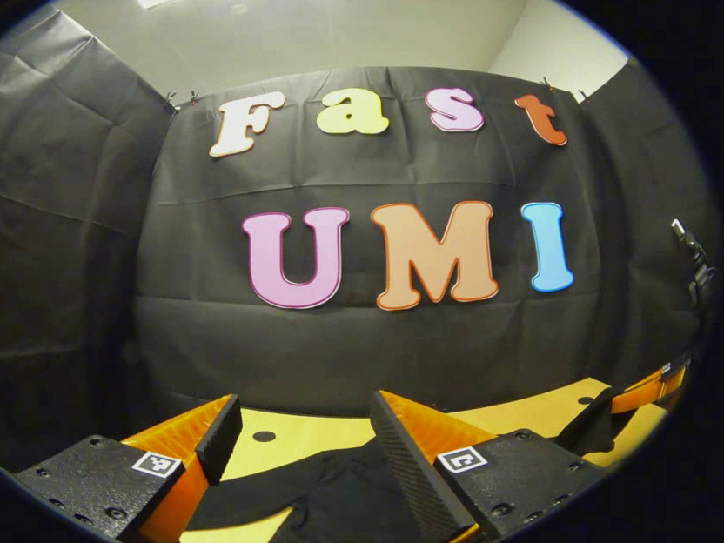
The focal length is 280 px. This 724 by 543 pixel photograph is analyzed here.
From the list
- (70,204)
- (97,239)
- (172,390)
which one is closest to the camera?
(70,204)

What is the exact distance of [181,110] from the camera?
0.792m

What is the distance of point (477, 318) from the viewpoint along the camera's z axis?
66.2cm

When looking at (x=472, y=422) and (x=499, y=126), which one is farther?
(x=499, y=126)

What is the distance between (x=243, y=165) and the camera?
0.749 m

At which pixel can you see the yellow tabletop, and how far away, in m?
(285, 452), 0.438 m

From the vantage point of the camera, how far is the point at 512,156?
686mm

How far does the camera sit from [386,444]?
4.32 inches

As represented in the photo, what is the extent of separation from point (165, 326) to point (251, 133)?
0.780m

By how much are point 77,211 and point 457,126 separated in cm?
113.1

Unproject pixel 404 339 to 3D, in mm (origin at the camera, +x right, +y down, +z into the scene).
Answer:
(111, 192, 668)

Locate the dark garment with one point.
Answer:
(346, 504)

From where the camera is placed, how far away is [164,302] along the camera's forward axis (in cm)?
68.6

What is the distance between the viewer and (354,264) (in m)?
0.691

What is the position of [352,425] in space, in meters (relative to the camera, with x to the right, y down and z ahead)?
(-0.001, 0.430, 0.582)

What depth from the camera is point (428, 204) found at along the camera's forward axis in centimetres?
69.3

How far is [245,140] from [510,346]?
1.074 metres

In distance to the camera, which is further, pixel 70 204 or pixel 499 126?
pixel 499 126

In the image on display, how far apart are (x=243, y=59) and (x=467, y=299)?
1989 mm
